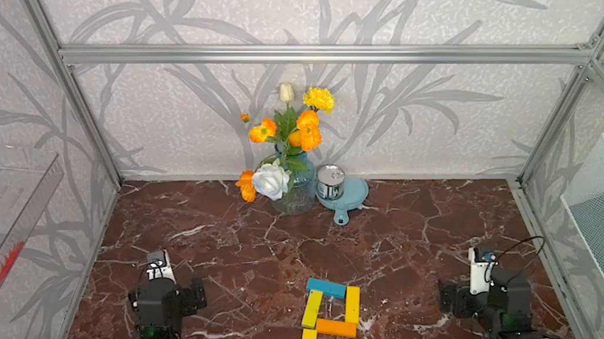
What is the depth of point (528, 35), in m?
0.956
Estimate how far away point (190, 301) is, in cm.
83.2
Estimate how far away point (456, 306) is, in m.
0.838
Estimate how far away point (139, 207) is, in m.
1.168
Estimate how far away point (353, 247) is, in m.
1.086
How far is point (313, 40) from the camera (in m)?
0.965
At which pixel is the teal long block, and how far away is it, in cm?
(331, 289), 99.3 cm
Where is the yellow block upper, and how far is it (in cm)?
(311, 310), 95.9 cm
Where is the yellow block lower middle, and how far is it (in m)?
(309, 335), 0.921 m
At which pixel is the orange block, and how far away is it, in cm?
(325, 326), 93.8 cm
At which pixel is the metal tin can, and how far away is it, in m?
(331, 177), 1.162 m
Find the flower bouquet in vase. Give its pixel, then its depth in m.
(287, 177), 0.849 m
